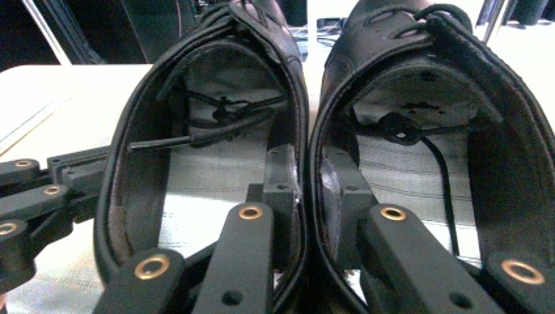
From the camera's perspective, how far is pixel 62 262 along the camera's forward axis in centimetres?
19.1

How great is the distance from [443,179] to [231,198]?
0.16 m

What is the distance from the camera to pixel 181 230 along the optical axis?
0.20 meters

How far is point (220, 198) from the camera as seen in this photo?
0.22 metres

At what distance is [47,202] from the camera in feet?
0.35

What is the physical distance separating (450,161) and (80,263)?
28.0cm

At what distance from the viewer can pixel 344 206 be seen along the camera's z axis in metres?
0.08

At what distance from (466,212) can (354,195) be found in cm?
16.0

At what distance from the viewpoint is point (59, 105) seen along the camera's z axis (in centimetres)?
34.6

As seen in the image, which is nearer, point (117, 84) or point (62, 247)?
point (62, 247)

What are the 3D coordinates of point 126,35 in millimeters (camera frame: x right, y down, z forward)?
(-655, -525, 1229)

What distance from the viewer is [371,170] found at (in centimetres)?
22.6

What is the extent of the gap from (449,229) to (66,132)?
1.208ft

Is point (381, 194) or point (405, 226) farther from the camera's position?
point (381, 194)

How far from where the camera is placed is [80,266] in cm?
18.8

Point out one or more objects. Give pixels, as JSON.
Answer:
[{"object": "shoes", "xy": [301, 131]}]

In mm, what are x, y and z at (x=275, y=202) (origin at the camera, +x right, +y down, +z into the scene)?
(0, 13, 81)
